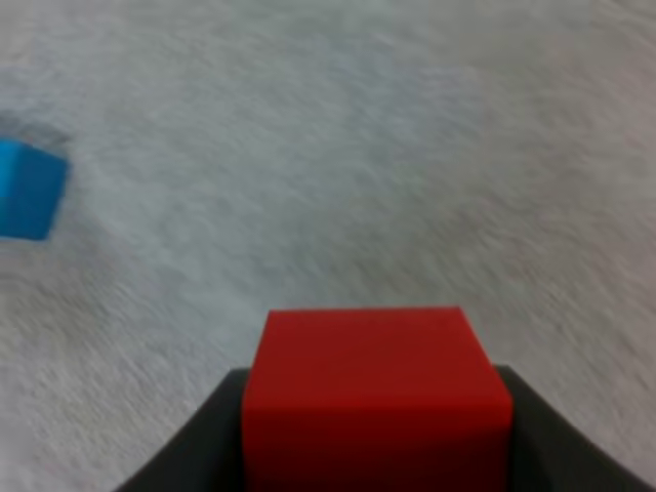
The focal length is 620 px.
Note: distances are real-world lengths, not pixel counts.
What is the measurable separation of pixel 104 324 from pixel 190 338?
3.9 cm

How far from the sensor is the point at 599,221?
0.873 feet

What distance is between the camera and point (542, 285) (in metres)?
0.267

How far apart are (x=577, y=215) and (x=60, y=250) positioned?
0.739 feet

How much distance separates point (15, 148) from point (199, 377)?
12.2 cm

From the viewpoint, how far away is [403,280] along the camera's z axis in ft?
0.888

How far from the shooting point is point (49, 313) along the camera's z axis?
0.279 m

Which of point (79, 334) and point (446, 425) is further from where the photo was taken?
point (79, 334)

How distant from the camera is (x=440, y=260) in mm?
270

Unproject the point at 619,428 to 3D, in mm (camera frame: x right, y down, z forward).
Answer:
(119, 73, 265)

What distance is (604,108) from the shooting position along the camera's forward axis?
0.266 meters

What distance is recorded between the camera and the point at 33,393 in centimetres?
27.9

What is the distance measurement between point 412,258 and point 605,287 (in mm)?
82

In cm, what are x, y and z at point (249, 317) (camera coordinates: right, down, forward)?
(-3.8, 2.7, 27.4)

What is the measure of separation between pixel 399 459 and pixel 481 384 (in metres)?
0.018

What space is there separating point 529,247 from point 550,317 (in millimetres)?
31

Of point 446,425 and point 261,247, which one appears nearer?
point 446,425

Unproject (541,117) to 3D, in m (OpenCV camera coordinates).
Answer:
(0.088, -0.059, 0.268)

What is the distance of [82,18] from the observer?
11.00 inches

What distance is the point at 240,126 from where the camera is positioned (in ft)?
0.903

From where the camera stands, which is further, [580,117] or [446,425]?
[580,117]
